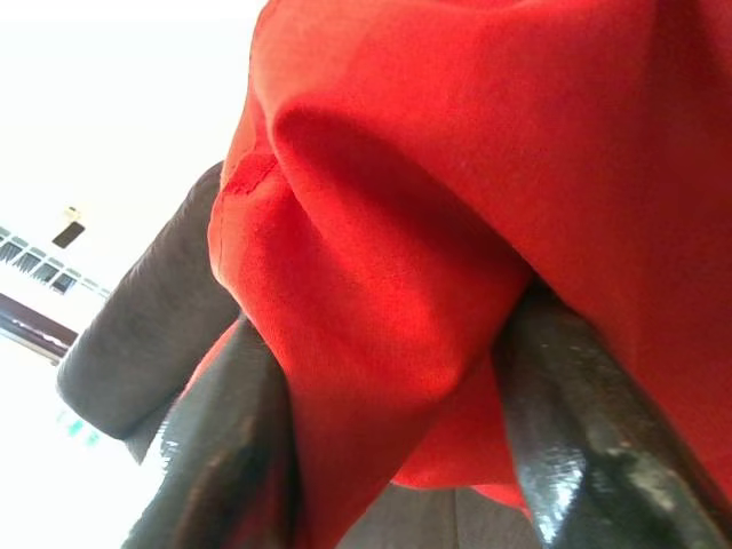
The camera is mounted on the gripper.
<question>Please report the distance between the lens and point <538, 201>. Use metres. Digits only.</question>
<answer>0.063</answer>
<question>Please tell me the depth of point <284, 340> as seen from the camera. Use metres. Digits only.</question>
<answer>0.064</answer>
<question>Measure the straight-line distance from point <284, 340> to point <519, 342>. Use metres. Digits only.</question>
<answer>0.035</answer>
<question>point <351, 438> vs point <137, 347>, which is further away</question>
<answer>point <137, 347></answer>
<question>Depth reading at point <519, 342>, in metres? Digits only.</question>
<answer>0.070</answer>
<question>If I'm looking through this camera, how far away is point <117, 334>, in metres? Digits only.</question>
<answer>0.833</answer>
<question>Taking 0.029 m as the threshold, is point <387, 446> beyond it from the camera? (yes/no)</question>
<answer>Yes.</answer>
